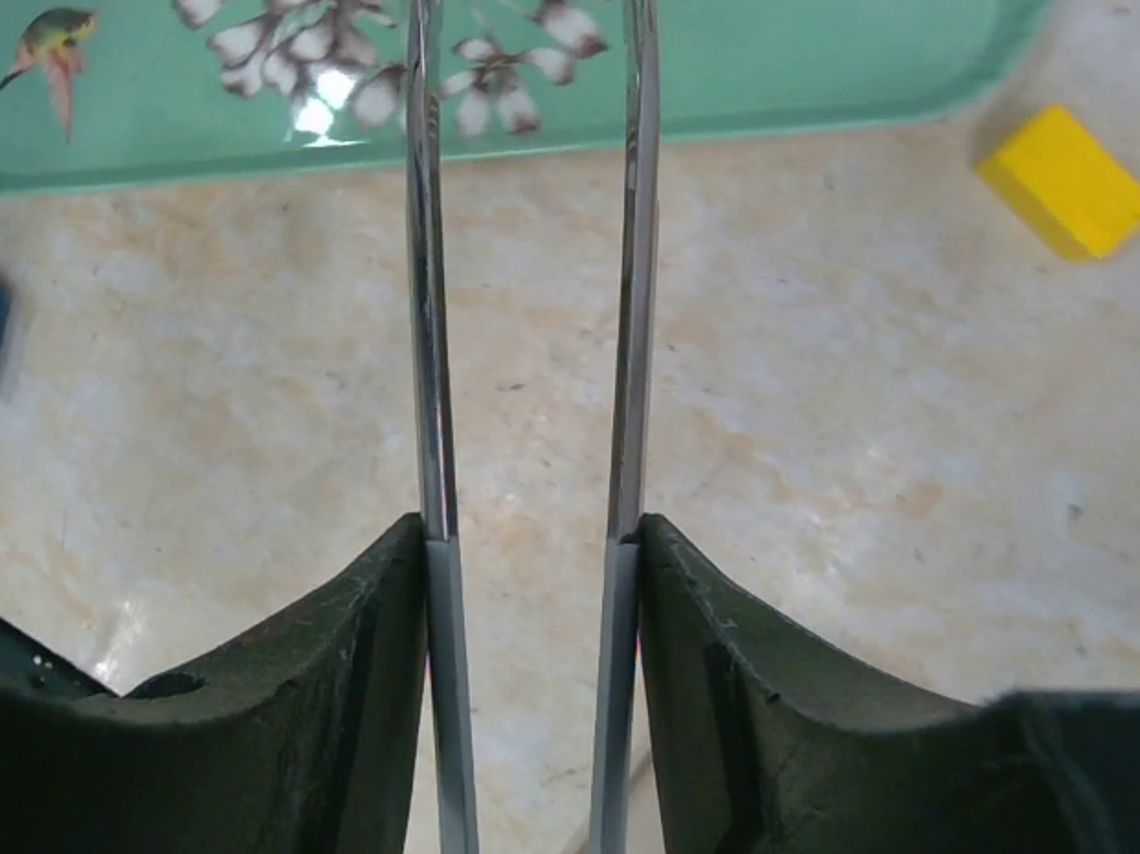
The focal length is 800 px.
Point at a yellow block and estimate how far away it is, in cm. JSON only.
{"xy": [1052, 169], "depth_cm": 26.2}
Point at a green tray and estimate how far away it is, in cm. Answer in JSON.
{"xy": [799, 50], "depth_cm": 28.8}
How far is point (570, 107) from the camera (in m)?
0.303
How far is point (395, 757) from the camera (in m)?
0.100
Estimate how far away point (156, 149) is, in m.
0.330
